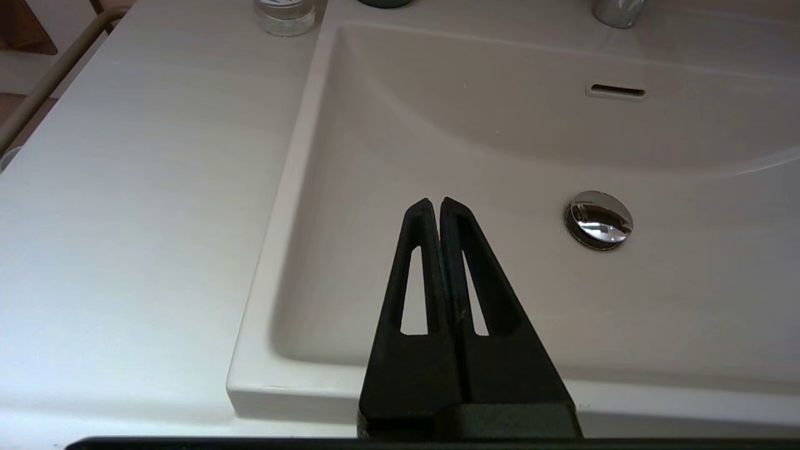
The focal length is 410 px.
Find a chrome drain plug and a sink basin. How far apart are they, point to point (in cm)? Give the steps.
Chrome drain plug: pixel (598, 220), depth ≈ 42.8 cm
Sink basin: pixel (523, 113), depth ≈ 43.9 cm
Offset across the image ≈ 14.0 cm
Depth offset = 43.9 − 42.8 = 1.1 cm
Straight-line distance = √(offset across the image² + depth offset²) = √(14.0² + 1.1²) = 14.0 cm
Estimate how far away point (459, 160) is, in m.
0.45
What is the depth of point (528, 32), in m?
0.40
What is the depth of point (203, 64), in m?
0.42
